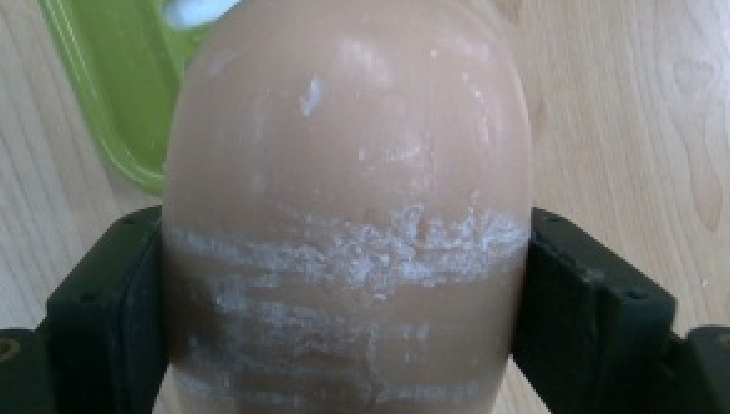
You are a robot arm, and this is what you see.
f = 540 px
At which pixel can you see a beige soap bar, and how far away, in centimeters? 345,238, 7 cm
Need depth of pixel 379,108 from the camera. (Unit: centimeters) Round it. 7
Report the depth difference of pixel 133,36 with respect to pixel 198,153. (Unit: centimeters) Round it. 7
